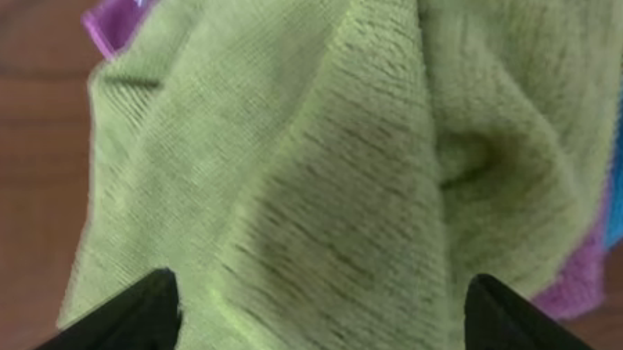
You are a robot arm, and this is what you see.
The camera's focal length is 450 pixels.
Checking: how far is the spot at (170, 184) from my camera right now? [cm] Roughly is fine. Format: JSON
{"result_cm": 14}
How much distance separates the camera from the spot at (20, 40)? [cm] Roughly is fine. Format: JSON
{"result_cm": 21}
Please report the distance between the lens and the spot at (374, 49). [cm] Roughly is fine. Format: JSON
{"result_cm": 12}
